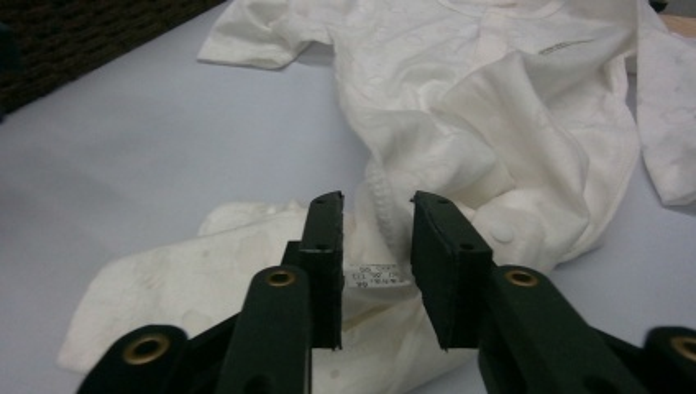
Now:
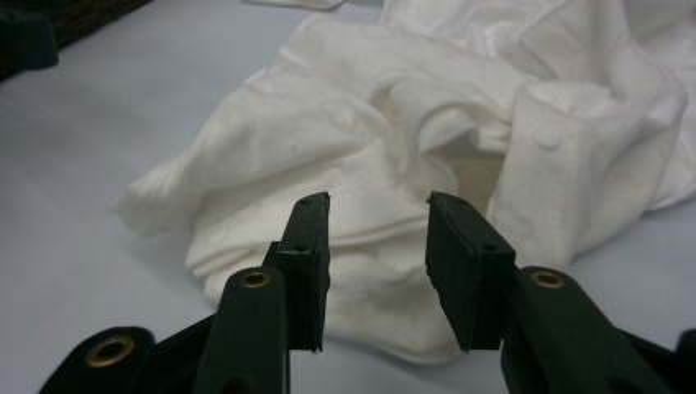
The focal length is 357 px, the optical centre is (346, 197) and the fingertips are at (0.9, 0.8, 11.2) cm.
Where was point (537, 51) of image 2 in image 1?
[459, 111]
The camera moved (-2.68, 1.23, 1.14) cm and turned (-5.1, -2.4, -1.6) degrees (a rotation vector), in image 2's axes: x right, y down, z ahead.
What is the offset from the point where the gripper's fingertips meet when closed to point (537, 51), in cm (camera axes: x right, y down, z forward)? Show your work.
In image 1: (459, 111)
Lens distortion: small
Without the rotation = (459, 111) rotated by (5.1, 2.4, 1.6) degrees = (482, 79)
Disparity in x = 482 - 537 = -55 px
Pixels from centre = 482 - 346 = 136 px
Depth = (focal length * move right - pixels from centre * move ahead) / disparity = (357 * (-2.68) - 136 * 1.14) / (-55) = (-956.76 - 155.04) / (-55) = -1111.8 / (-55) = 20.2 cm
Right of the camera: about 10.9 cm
Down from the camera: about -8.4 cm
Offset = (right, down, depth) - fingertips = (10.9, -8.4, 20.2) - (0.9, 0.8, 11.2) = (10.0, -9.2, 9.0) cm
Is that point where the fingertips would close? no
